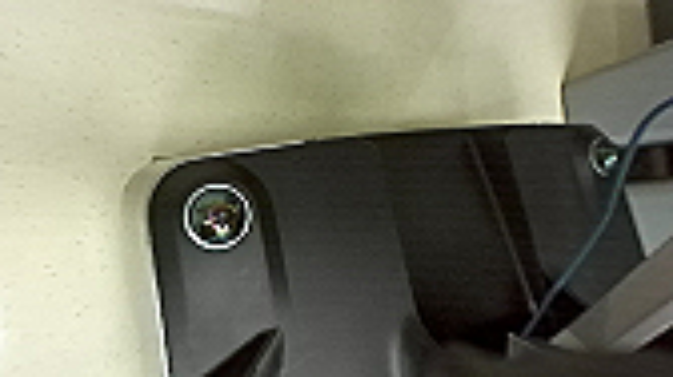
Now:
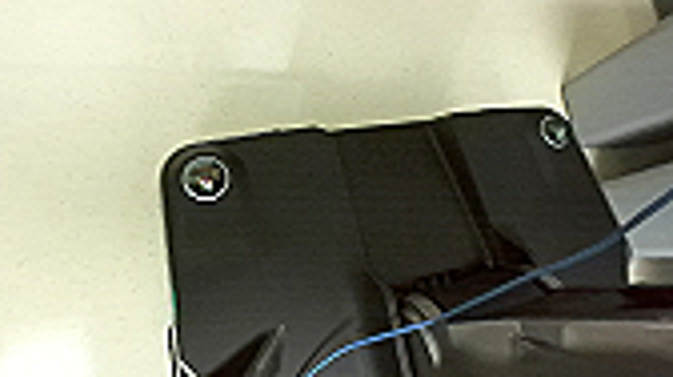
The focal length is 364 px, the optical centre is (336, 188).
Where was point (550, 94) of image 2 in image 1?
[552, 91]
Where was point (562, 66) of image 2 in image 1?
[565, 62]
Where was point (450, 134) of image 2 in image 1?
[502, 152]
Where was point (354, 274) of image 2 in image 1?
[405, 340]
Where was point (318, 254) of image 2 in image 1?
[362, 315]
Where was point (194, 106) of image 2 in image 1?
[163, 65]
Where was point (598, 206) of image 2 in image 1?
[631, 241]
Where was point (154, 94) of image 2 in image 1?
[106, 42]
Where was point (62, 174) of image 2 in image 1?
out of view
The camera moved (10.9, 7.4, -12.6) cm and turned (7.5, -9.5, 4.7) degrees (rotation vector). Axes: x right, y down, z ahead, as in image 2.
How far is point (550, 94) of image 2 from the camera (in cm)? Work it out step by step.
Match in image 1: (552, 91)
Lens distortion: small
Corrected for the turn = (552, 91) rotated by (-7.5, 9.5, -4.7) degrees = (627, 111)
Disparity in x = 627 - 550 = 77 px
Pixels from centre = 627 - 336 = 291 px
Depth = (focal length * move right - pixels from centre * move ahead) / disparity = (364 * 10.9 - 291 * (-12.6)) / 77 = (3967.6 - (-3666.6)) / 77 = 7634.2 / 77 = 99.1 cm
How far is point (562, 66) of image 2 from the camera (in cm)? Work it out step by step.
Match in image 1: (565, 62)
Lens distortion: small
Corrected for the turn = (565, 62) rotated by (-7.5, 9.5, -4.7) degrees = (637, 79)
Disparity in x = 637 - 562 = 75 px
Pixels from centre = 637 - 336 = 301 px
Depth = (focal length * move right - pixels from centre * move ahead) / disparity = (364 * 10.9 - 301 * (-12.6)) / 75 = (3967.6 - (-3792.6)) / 75 = 7760.2 / 75 = 103.5 cm
